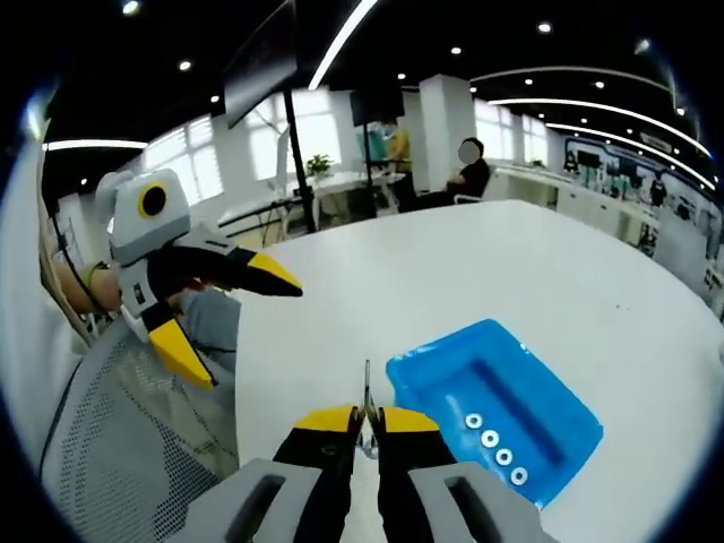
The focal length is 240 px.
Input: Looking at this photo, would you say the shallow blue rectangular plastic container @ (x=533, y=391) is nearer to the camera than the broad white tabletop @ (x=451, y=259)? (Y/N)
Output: Y
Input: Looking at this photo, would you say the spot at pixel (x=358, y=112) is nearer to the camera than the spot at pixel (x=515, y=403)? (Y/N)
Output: N
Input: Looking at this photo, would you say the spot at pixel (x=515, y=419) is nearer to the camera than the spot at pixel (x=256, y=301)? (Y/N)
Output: Y
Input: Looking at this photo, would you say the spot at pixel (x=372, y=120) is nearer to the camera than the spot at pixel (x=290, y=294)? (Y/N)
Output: N
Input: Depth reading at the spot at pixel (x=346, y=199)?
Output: 101.1 inches
